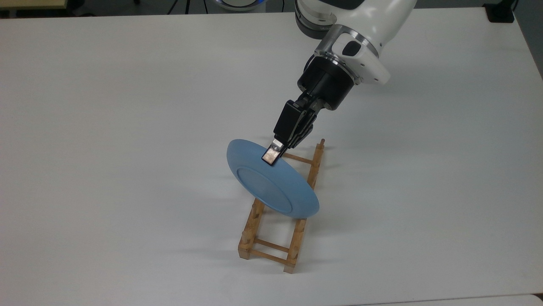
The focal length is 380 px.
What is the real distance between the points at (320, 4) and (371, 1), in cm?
7.3
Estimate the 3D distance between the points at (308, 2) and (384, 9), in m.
0.115
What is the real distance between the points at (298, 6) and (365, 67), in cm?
19.4
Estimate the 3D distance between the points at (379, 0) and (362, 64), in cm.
10.9
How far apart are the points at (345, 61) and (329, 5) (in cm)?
9.0
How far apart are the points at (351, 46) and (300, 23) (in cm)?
19.0
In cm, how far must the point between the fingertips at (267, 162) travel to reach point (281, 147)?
3.4
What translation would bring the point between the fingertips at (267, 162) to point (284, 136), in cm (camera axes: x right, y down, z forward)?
2.5, -4.0, -3.0
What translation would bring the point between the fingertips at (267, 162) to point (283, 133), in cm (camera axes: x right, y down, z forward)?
2.4, -4.4, -3.1
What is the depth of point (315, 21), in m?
0.627
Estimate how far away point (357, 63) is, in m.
0.526
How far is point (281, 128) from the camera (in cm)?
55.8
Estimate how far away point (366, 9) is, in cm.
55.3
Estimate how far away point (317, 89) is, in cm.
55.1
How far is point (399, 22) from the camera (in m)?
0.567
